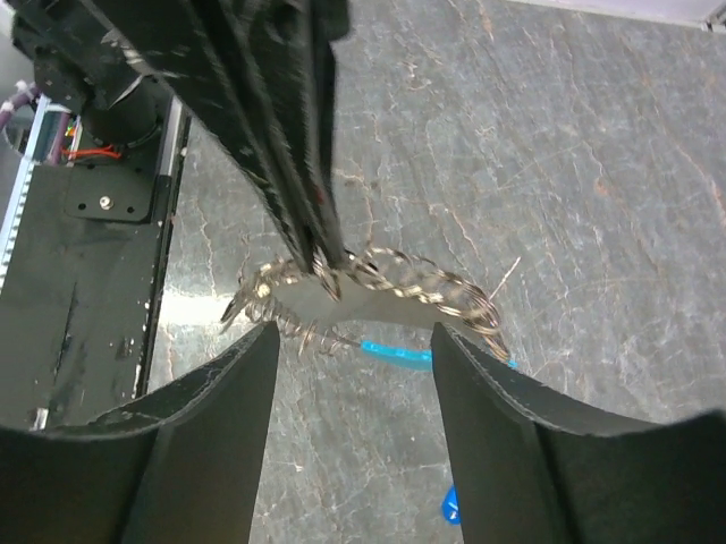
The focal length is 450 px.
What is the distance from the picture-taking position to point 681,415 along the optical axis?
411 mm

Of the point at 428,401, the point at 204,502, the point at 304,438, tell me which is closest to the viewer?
the point at 204,502

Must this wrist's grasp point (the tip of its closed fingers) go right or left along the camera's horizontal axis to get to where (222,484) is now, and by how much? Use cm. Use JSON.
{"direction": "left", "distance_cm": 2.6}

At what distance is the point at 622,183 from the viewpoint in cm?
48.7

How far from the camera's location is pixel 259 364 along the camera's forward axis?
12.1 centimetres

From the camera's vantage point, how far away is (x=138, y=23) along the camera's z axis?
0.312 feet

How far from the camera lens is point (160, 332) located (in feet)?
1.20

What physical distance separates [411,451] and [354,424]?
5.2cm

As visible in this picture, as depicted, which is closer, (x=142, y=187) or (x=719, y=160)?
(x=142, y=187)

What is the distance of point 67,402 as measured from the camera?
337 mm

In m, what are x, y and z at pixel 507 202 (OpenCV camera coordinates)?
(0.151, -0.073, 0.455)

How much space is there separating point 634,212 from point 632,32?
0.27 metres

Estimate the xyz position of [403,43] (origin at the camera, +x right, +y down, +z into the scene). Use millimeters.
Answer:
(48, -261, 501)

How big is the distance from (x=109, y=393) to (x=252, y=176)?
299mm

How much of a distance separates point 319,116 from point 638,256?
0.44 m

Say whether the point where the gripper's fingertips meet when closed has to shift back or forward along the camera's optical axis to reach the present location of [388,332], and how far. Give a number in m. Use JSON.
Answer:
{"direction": "forward", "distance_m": 0.244}

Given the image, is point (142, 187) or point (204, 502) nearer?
point (204, 502)

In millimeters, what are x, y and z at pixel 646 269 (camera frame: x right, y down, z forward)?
(296, -4, 456)

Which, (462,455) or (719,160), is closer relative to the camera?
(462,455)

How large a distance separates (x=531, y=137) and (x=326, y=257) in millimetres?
416

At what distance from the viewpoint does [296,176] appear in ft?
0.42

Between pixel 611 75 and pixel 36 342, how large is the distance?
2.174ft

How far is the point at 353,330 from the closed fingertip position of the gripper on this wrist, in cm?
24.2

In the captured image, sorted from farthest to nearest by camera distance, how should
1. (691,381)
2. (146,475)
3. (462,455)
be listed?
(691,381) → (462,455) → (146,475)

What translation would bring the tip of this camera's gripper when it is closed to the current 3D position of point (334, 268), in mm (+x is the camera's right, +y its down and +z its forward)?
(-7, -23, 6)

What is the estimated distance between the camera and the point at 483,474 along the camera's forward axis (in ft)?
0.30

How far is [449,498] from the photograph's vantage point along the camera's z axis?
1.170 ft
